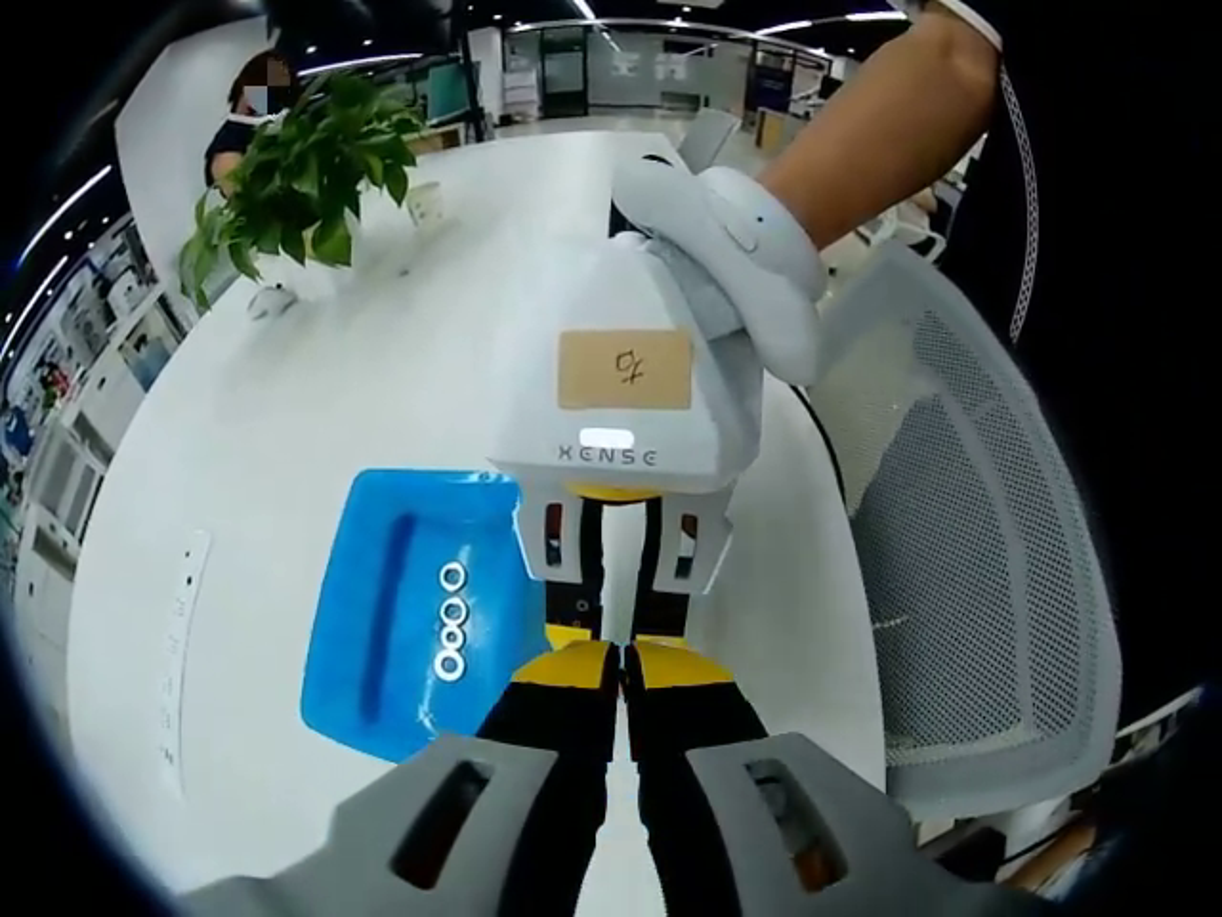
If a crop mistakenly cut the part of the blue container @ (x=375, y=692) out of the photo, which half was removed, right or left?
left
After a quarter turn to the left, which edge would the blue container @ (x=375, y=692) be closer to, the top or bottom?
bottom
